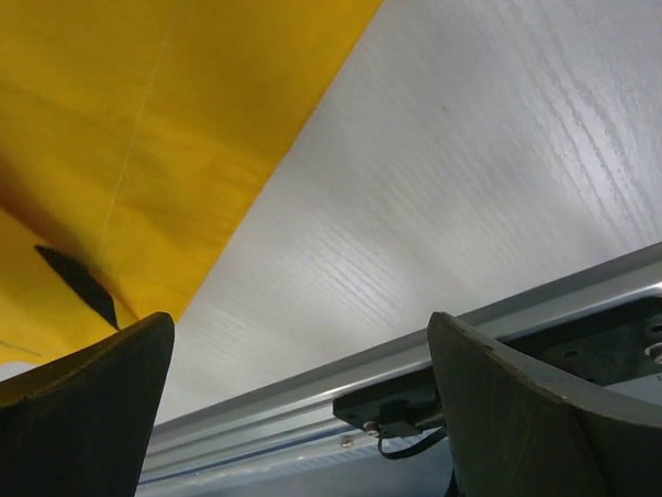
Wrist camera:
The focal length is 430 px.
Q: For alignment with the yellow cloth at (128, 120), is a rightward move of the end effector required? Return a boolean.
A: false
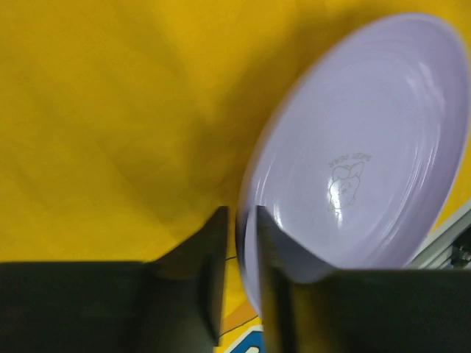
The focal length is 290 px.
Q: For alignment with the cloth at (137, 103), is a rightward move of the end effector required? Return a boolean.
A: false
